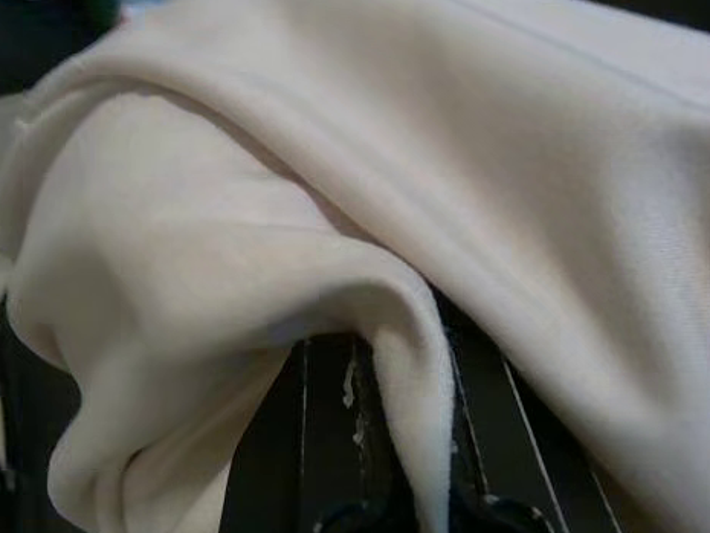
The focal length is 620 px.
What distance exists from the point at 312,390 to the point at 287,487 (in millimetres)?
11

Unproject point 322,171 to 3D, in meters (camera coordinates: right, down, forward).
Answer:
(-0.005, -0.013, 0.088)

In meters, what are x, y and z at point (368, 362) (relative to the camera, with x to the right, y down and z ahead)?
(0.001, 0.011, 0.070)

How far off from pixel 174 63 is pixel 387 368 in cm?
7.9

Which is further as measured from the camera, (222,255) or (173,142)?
(173,142)

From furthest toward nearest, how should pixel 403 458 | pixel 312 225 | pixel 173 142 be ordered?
pixel 173 142 → pixel 312 225 → pixel 403 458

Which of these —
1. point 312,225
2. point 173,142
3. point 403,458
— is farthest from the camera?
point 173,142

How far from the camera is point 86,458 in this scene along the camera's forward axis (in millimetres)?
112

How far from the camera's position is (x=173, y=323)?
8.0 centimetres

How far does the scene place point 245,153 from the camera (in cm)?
9.9

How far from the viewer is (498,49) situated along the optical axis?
91mm

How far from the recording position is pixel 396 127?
10.0cm

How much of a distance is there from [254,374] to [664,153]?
0.057 m

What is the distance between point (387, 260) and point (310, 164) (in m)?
0.026

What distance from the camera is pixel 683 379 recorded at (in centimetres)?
6.5

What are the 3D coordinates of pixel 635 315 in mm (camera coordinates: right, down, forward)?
(30, 5, 68)

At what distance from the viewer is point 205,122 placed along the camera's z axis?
0.107m

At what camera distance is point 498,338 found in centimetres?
6.9

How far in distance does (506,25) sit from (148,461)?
9.3 centimetres

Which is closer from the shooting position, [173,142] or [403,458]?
[403,458]

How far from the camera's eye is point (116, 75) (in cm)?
12.4

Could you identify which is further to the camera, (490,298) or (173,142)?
(173,142)
